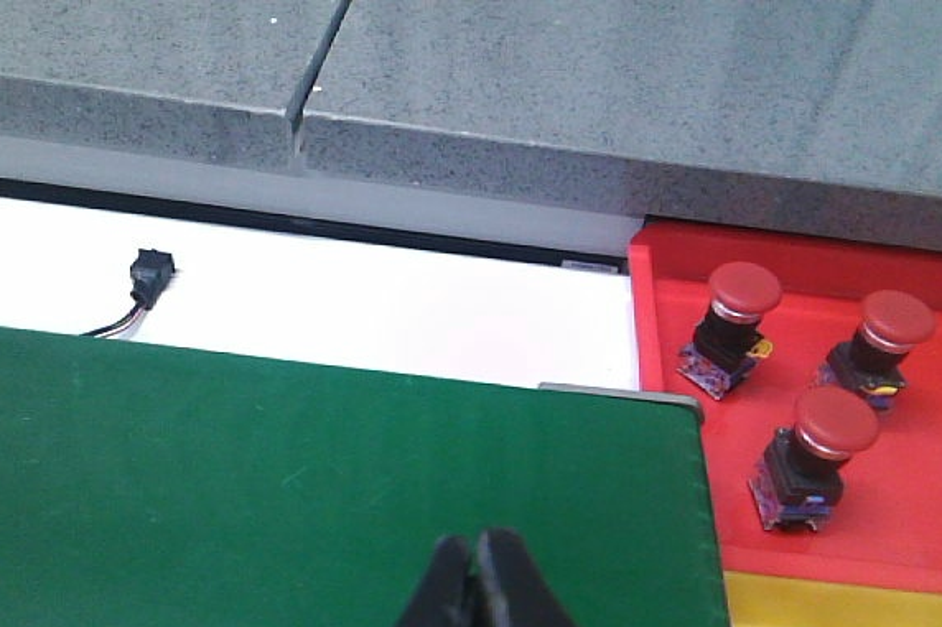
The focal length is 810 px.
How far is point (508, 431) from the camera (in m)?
0.362
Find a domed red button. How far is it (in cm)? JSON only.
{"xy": [743, 287], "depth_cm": 42.8}
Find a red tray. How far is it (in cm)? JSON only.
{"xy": [914, 525], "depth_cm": 42.8}
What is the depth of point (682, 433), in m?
0.370
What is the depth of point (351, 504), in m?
0.330
